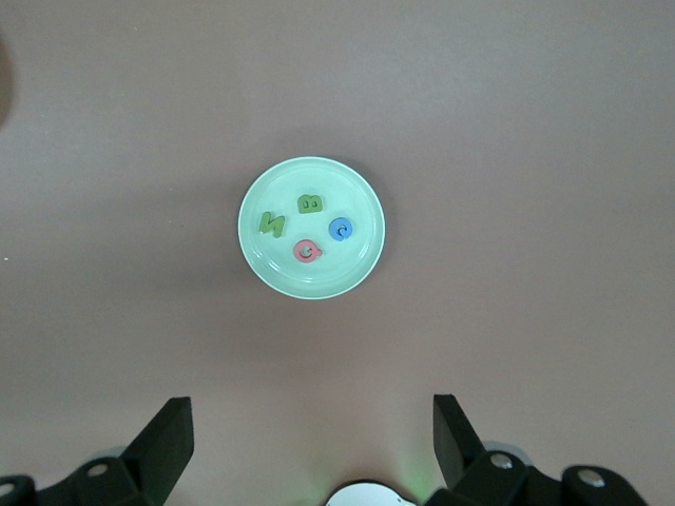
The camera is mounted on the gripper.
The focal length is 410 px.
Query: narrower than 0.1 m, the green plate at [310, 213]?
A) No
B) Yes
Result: A
